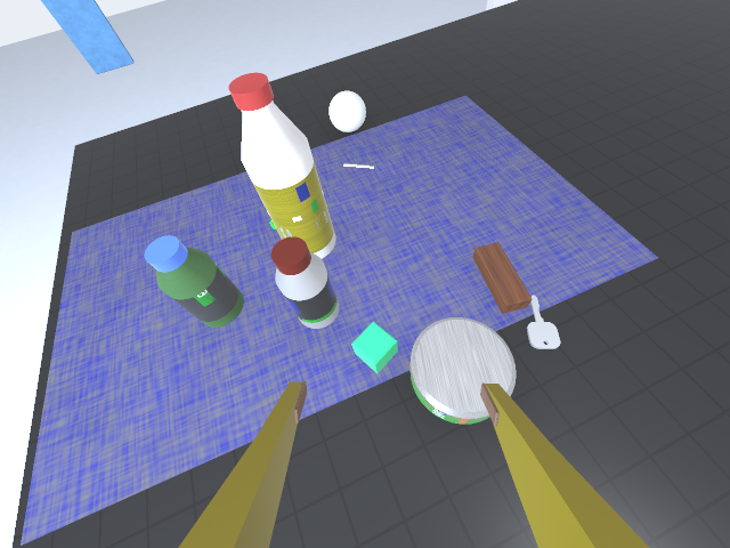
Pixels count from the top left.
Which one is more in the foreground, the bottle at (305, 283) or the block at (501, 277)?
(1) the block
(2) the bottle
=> 2
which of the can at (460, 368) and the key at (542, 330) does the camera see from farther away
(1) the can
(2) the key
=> 2
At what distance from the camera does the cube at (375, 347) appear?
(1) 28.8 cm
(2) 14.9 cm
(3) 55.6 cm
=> 1
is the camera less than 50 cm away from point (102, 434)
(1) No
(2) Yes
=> 2
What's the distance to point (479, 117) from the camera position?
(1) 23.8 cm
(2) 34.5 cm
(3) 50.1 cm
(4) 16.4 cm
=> 3
